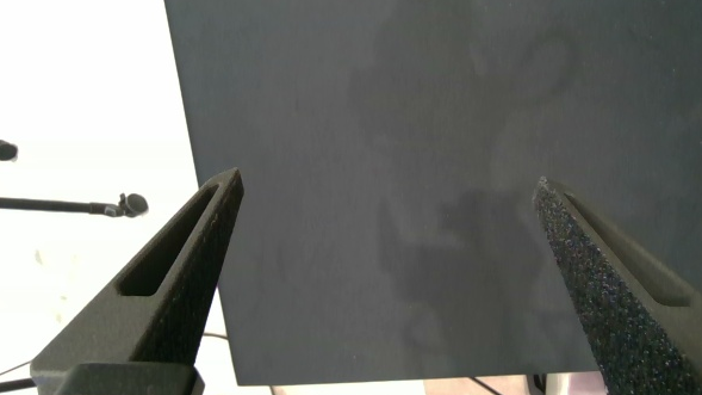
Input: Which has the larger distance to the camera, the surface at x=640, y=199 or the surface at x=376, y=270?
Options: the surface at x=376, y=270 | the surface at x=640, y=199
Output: the surface at x=376, y=270
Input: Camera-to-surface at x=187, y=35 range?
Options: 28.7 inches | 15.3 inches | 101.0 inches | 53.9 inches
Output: 15.3 inches
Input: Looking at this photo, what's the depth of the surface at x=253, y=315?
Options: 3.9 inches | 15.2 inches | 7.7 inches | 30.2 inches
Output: 15.2 inches
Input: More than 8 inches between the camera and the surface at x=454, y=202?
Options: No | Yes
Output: Yes
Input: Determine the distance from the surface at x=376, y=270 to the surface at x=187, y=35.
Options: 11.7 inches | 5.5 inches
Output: 11.7 inches
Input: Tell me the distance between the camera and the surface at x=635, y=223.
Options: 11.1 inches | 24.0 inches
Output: 11.1 inches
